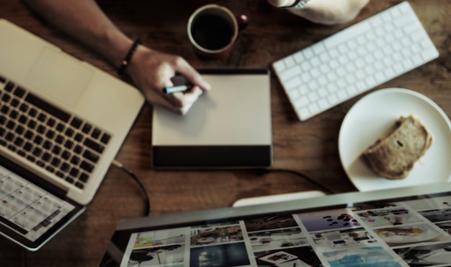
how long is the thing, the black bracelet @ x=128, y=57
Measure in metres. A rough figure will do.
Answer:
0.07 m
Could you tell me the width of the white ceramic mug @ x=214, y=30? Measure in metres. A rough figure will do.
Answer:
0.09 m
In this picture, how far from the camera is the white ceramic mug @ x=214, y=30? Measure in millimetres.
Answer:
916 mm
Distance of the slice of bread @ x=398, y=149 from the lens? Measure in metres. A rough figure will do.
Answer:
0.90 m
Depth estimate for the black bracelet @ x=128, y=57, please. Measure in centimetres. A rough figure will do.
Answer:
94 cm
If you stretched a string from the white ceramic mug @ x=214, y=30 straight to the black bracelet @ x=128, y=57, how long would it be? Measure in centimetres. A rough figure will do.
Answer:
16 cm
